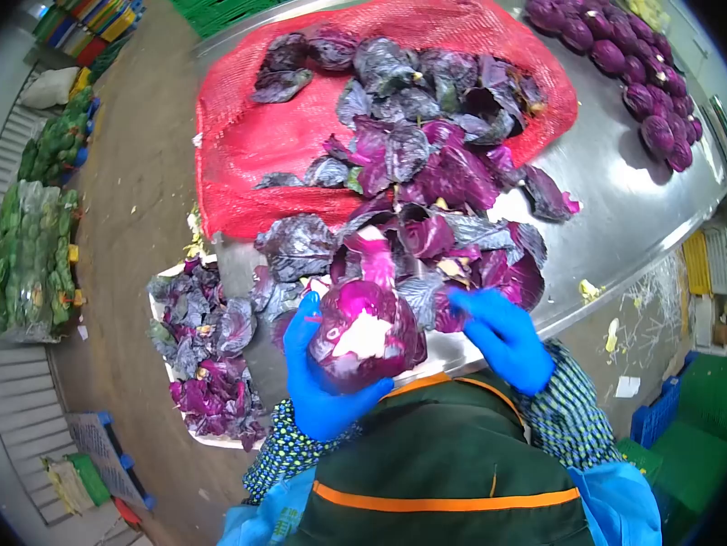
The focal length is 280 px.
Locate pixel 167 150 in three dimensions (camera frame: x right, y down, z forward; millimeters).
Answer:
(-1396, -883, 1490)

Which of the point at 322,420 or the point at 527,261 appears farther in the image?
the point at 527,261

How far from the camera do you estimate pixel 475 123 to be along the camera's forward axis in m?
0.45

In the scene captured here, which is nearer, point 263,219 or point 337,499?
point 337,499

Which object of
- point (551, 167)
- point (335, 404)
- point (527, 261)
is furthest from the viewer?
point (551, 167)

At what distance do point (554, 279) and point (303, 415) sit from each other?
0.51 m

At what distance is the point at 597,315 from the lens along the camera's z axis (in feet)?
3.72

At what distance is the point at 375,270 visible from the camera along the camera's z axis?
296 millimetres

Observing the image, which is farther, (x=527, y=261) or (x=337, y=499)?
(x=527, y=261)

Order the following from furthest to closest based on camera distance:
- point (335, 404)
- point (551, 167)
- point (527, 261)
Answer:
point (551, 167), point (527, 261), point (335, 404)

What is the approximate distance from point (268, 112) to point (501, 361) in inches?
25.24

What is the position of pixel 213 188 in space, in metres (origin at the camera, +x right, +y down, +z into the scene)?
(-0.260, -0.148, 0.419)

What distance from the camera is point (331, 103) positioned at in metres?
0.53

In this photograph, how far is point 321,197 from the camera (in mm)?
454

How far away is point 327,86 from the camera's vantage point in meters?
0.53

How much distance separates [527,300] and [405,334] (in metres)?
0.34

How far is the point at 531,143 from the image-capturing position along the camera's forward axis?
1.380 feet

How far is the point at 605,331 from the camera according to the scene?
1173 millimetres

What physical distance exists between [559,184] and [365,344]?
548 mm

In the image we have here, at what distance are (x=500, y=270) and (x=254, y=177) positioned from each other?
0.51 meters

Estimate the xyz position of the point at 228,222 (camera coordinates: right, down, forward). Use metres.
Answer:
(-0.237, -0.090, 0.446)

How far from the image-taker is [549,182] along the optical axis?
16.48 inches

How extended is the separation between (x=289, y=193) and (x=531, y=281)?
45.3 cm
